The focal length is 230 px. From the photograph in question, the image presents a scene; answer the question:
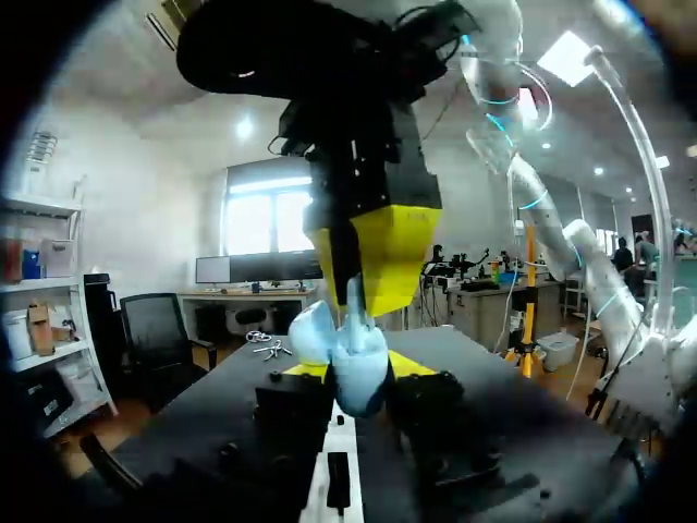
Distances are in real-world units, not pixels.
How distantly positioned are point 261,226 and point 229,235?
1.764ft

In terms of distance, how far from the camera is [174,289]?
2074 millimetres

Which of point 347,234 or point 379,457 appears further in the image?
point 379,457

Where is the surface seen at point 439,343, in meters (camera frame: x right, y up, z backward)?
(0.225, -0.215, -0.587)

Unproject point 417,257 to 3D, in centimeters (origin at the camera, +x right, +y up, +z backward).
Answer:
(2.0, 0.3, -7.5)

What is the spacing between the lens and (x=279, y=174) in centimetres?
285.2

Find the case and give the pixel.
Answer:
[354, 361]

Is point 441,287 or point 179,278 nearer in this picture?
point 441,287

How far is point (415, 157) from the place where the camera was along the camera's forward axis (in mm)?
67

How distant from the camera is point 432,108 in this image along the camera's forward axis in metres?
1.918

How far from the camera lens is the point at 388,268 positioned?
0.071m

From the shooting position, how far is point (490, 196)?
9.061 ft

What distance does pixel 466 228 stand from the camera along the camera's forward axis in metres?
2.783

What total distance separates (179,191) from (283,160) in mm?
1513

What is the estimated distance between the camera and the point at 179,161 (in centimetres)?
203.7

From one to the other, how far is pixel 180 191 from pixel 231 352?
2.103 m

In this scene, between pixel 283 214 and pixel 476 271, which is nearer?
pixel 476 271

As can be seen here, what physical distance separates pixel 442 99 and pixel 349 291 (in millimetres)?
2522
